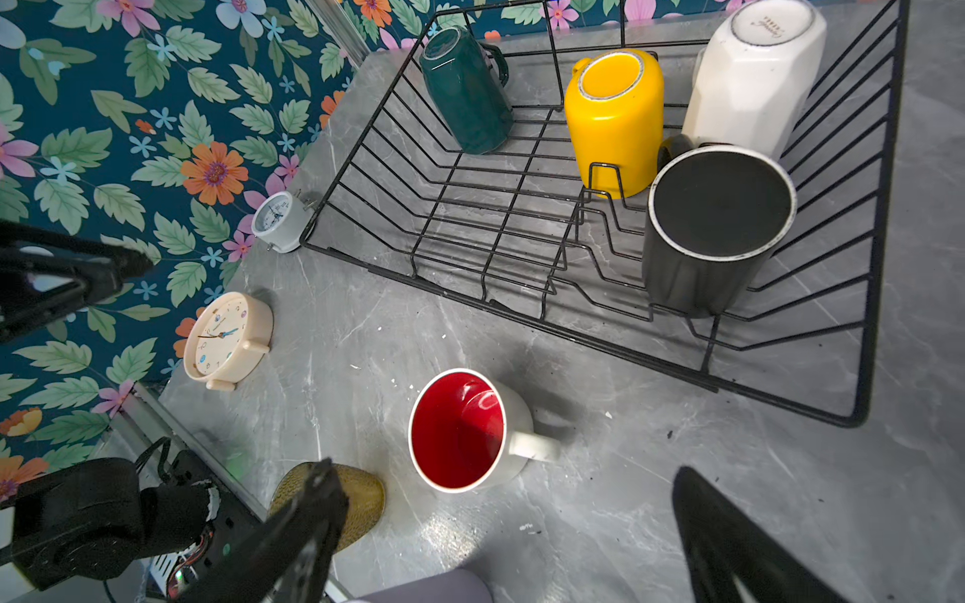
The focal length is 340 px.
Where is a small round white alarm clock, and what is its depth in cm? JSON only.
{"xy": [279, 220], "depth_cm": 53.3}
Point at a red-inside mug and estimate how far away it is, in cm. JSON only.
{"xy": [474, 440], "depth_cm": 32.2}
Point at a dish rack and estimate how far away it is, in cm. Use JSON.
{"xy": [494, 231], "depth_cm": 40.5}
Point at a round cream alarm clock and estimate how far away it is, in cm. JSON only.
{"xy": [229, 337], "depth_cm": 48.2}
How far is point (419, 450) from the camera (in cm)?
26.8
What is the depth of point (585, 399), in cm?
30.9
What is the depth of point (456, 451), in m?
0.31
